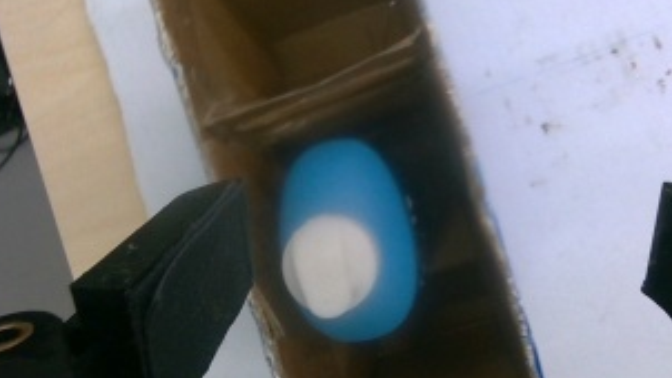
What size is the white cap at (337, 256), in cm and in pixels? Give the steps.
Real span: about 3.2 cm
Endpoints: (296, 298), (365, 229)
Apparent span = sqrt((365 - 296)^2 + (298 - 229)^2) = 98 px
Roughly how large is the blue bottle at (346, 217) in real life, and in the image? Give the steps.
Real span: about 8.0 cm
Endpoints: (340, 140), (356, 341)
Apparent span = sqrt((356 - 340)^2 + (341 - 140)^2) = 202 px
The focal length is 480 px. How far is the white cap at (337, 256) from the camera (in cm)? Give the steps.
Depth = focal length * real span / apparent span = 480 * 3.2 / 98 = 15.7 cm
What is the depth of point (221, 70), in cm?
23.6
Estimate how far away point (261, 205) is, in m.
0.23
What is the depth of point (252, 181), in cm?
22.7
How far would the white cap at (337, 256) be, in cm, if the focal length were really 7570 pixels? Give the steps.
Depth = focal length * real span / apparent span = 7570 * 3.2 / 98 = 247.2 cm
